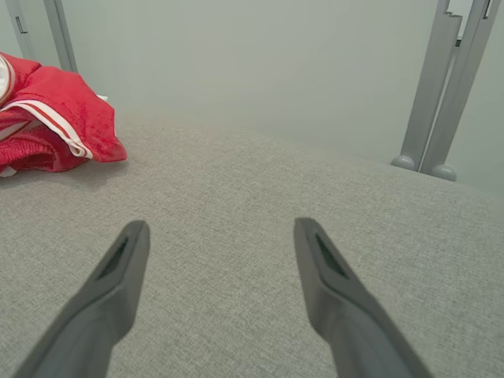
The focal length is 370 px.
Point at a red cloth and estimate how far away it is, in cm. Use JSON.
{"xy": [12, 144], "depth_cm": 35.9}
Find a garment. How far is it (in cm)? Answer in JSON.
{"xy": [9, 114], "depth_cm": 34.2}
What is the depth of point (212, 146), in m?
0.420
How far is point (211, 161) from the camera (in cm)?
38.2
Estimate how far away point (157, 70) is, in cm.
91.6
